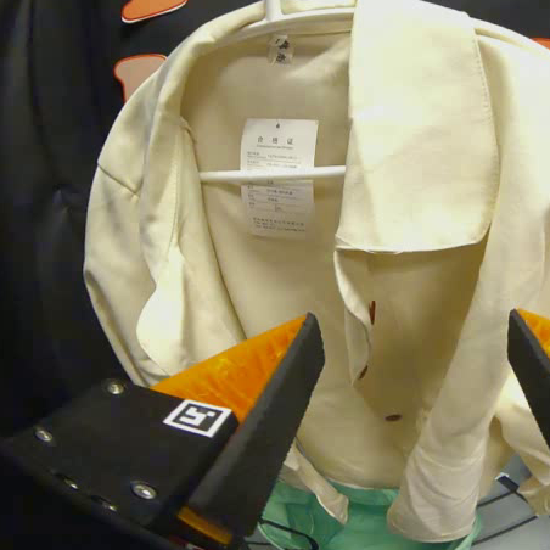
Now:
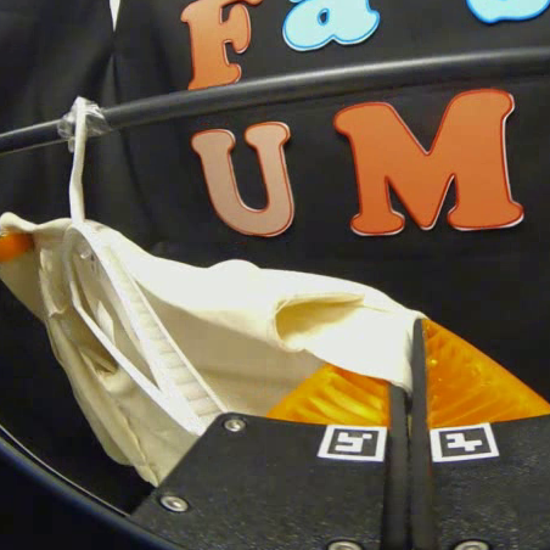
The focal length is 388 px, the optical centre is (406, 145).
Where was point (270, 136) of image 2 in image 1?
hidden
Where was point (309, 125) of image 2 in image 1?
hidden
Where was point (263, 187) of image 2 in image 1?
hidden
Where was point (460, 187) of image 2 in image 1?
hidden
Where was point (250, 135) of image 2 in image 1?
hidden
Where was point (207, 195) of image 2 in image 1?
hidden
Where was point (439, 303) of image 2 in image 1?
hidden
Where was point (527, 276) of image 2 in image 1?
hidden
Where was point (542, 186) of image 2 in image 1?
hidden
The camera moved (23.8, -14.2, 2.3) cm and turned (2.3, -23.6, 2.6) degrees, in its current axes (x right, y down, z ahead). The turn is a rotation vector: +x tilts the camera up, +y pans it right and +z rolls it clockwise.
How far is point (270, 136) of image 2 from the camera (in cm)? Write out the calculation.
Match in image 1: hidden, so can't triangulate
Estimated depth ≈ 87.2 cm
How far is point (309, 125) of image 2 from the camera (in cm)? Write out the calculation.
Match in image 1: hidden, so can't triangulate
Estimated depth ≈ 84.6 cm
